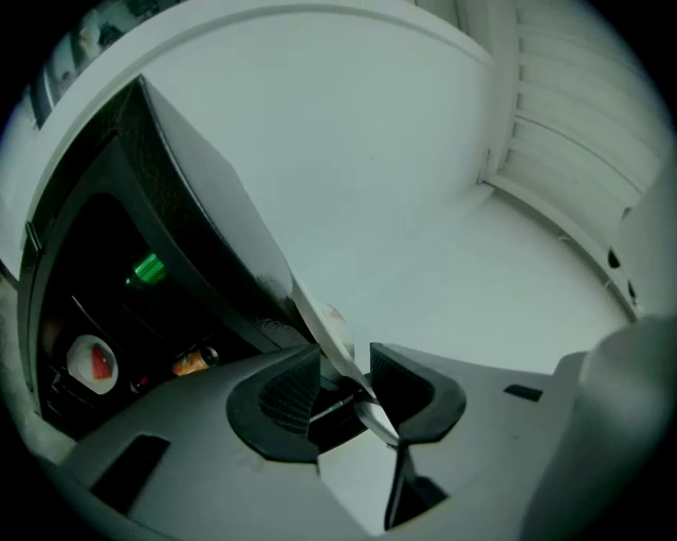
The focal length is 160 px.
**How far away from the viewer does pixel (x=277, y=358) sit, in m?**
0.087

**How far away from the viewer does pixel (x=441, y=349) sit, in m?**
0.530

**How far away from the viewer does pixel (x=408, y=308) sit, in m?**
0.638

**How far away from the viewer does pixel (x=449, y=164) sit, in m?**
0.691

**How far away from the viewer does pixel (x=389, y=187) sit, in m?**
0.572

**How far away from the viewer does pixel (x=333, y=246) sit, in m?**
0.586

